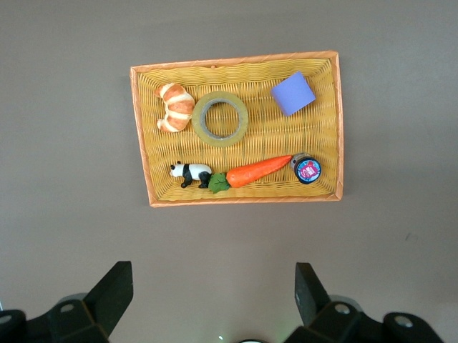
Looking at the gripper, you'd find the croissant off to the left in this shot.
The vertical direction in the image that takes the gripper toward the tape is up.
Gripper direction (vertical, image) to get closer to the croissant: up.
